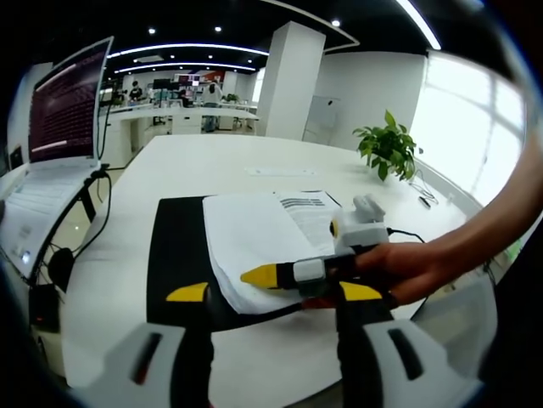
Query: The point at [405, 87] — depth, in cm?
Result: Approx. 164.2 cm.
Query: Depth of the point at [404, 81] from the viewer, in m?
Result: Approx. 1.626 m.
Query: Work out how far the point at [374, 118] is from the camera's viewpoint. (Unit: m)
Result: Approx. 2.275 m.
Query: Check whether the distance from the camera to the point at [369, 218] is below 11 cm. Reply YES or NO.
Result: NO.
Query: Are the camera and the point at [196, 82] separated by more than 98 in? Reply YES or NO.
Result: YES.
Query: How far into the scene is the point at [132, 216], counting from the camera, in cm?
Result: Approx. 30.5 cm.
